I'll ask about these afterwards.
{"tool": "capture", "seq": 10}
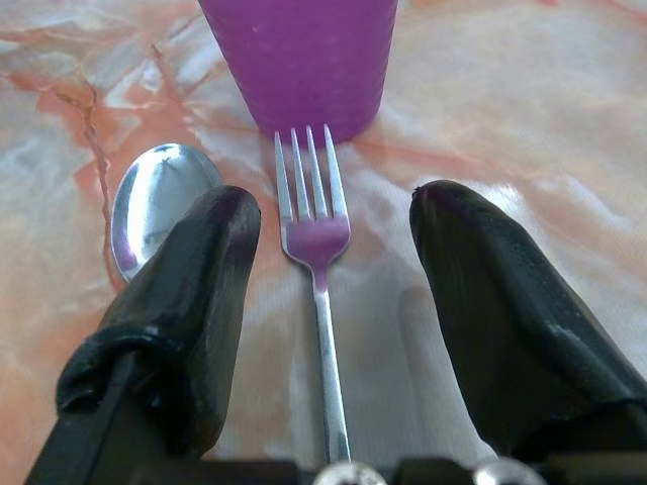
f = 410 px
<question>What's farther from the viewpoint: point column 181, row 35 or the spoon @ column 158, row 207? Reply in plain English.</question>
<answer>Between point column 181, row 35 and the spoon @ column 158, row 207, the greater distance from the camera belongs to point column 181, row 35.</answer>
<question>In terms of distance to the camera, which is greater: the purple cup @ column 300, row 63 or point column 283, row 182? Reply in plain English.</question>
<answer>Of the purple cup @ column 300, row 63 and point column 283, row 182, the one with the larger depth is point column 283, row 182.</answer>
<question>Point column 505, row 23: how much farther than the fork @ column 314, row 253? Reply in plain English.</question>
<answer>Point column 505, row 23 is farther from the camera than the fork @ column 314, row 253 by 7.4 cm.</answer>
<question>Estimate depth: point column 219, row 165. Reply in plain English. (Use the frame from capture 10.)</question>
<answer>Measured from the camera, point column 219, row 165 is 16.6 cm away.</answer>
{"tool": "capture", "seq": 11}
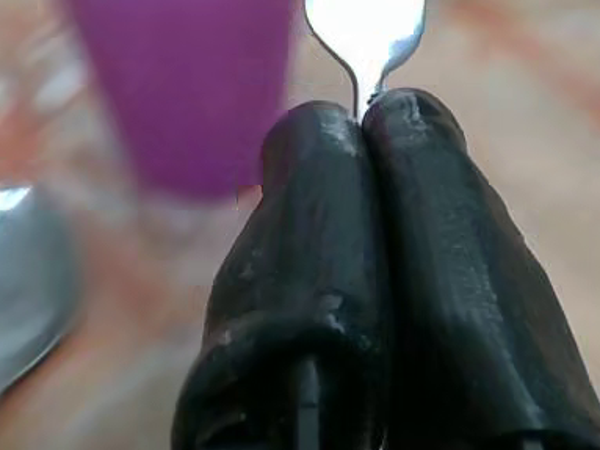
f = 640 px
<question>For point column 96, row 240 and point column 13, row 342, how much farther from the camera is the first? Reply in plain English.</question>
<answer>The camera's distance to point column 96, row 240 is greater than its distance to point column 13, row 342 by 4.2 cm.</answer>
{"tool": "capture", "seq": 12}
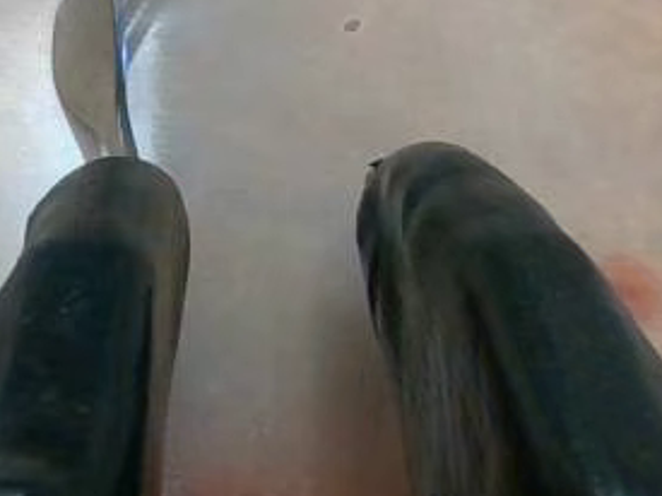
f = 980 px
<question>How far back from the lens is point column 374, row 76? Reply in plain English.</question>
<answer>In this image, the depth of point column 374, row 76 is roughly 14.4 cm.</answer>
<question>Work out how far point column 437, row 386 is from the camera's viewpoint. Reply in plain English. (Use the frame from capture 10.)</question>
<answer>The range from the camera to point column 437, row 386 is 10.4 cm.</answer>
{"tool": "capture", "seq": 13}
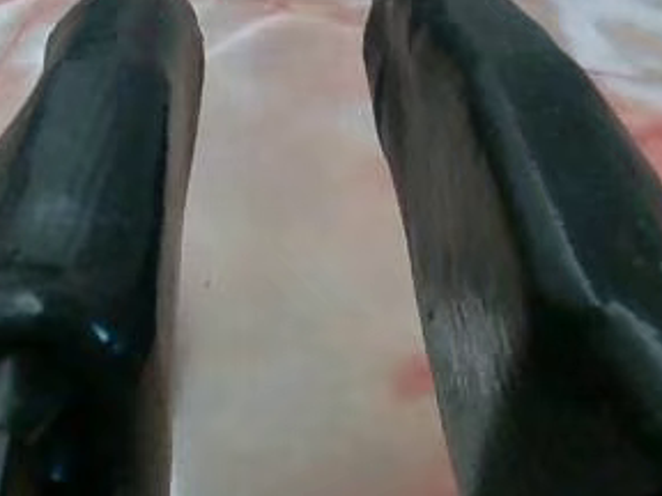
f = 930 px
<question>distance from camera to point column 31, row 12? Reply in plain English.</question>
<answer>The estimated depth of point column 31, row 12 from the camera is 30.4 cm.</answer>
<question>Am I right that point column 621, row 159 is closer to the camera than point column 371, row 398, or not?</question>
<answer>Yep.</answer>
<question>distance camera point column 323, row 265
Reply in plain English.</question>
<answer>Along the camera's viewing axis, point column 323, row 265 is 22.4 cm out.</answer>
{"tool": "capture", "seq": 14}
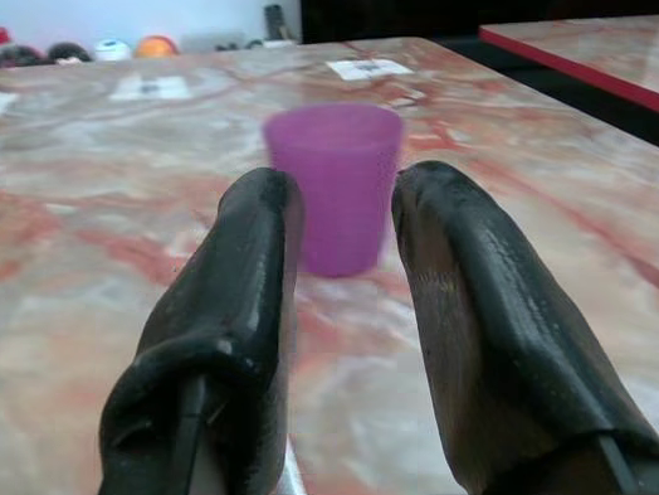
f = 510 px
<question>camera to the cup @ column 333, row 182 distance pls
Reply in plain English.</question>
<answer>The photo places the cup @ column 333, row 182 at a depth of 24.4 cm.</answer>
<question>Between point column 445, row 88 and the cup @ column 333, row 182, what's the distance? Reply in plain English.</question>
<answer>As the crow flies, point column 445, row 88 to the cup @ column 333, row 182 is 43.6 cm.</answer>
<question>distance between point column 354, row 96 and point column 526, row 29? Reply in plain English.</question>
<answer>The vector from point column 354, row 96 to point column 526, row 29 has a length of 46.6 cm.</answer>
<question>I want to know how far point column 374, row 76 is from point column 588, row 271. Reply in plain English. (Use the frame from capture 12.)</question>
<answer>Point column 374, row 76 and point column 588, row 271 are 7.3 cm apart.</answer>
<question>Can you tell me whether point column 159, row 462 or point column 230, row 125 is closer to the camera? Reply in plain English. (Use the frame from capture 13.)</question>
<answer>From the camera's viewpoint, the closer of point column 159, row 462 and point column 230, row 125 is point column 159, row 462.</answer>
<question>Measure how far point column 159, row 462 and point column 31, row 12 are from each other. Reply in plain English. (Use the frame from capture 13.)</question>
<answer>Straight-line distance, point column 159, row 462 to point column 31, row 12: 26.1 cm.</answer>
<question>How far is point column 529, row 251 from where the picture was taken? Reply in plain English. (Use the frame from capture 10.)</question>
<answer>Measured from the camera, point column 529, row 251 is 6.6 cm away.</answer>
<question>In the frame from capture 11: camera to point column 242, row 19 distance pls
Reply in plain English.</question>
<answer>The range from the camera to point column 242, row 19 is 16.2 cm.</answer>
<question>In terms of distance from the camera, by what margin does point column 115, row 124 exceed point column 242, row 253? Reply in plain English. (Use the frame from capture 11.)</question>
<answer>Subtracting the depth of point column 242, row 253 from that of point column 115, row 124 gives 13.3 cm.</answer>
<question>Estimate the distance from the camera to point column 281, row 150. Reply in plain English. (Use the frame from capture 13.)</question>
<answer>The estimated depth of point column 281, row 150 from the camera is 25.5 cm.</answer>
